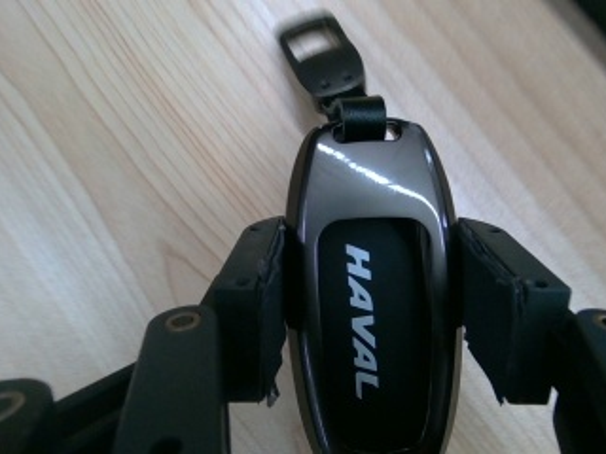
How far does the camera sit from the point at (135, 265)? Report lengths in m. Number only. 0.142
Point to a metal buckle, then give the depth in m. (322, 52), 0.124 metres
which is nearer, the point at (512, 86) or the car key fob car key fob
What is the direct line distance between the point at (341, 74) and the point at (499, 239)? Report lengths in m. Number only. 0.063
